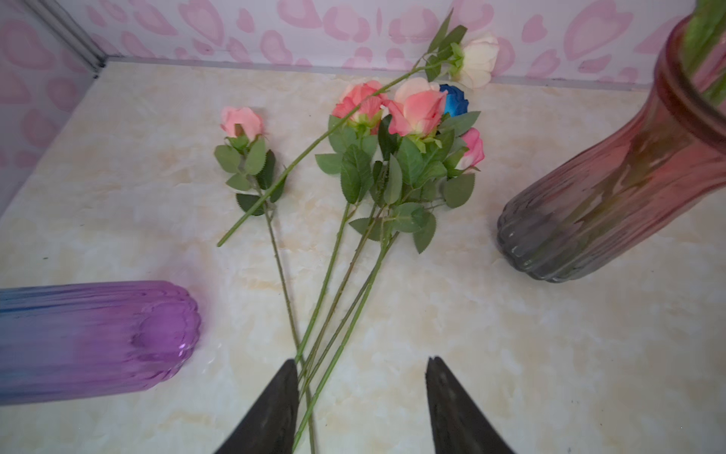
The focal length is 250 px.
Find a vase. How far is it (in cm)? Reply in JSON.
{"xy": [104, 338], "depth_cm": 23.4}
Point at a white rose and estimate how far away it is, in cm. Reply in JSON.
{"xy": [480, 51], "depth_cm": 37.4}
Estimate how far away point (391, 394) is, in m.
0.27
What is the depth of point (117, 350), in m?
0.24
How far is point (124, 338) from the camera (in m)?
0.24
